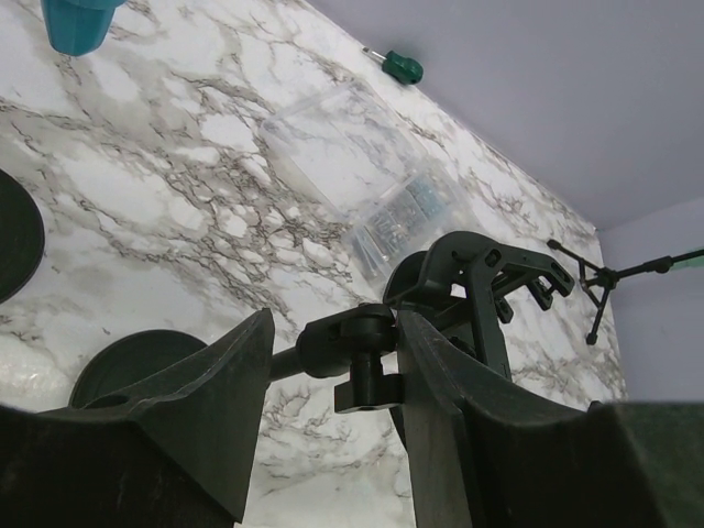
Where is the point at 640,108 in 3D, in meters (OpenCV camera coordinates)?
(0.451, -0.254, 0.673)

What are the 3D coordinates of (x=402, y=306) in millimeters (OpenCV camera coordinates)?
(18, 14, 162)

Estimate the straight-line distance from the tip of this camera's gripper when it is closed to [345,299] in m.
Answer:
0.300

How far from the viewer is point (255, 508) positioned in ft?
1.086

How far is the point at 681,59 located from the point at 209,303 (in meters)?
0.698

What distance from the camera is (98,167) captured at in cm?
33.2

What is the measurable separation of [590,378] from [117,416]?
0.827m

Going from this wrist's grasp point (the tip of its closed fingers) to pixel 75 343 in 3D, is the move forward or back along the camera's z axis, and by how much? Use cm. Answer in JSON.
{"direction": "forward", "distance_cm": 14.0}

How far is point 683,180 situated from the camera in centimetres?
82.1

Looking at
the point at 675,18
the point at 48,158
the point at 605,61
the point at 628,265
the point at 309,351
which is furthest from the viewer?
the point at 628,265

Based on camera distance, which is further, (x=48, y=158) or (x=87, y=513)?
(x=48, y=158)

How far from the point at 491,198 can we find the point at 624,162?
0.297 m

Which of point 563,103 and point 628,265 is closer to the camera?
point 563,103

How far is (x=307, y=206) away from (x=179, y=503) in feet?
1.301

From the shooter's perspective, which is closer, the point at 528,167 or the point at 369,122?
the point at 369,122

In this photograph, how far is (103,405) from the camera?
0.073 metres

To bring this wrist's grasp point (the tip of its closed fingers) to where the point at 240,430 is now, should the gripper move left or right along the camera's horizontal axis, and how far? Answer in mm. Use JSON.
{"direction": "left", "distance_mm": 22}

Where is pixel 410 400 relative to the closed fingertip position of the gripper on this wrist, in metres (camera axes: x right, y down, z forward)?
(0.021, 0.015, -0.040)

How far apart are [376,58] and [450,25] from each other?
108mm

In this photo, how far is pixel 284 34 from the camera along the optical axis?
509mm

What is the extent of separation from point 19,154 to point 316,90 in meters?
0.316

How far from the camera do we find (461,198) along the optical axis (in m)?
0.648

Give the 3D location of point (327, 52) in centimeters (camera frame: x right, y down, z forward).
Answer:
(-3.6, -27.9, 55.1)

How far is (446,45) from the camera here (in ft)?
1.989

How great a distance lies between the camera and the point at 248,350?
0.376 ft

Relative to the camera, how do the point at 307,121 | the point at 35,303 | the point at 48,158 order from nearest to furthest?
the point at 35,303
the point at 48,158
the point at 307,121

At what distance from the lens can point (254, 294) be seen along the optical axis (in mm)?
385
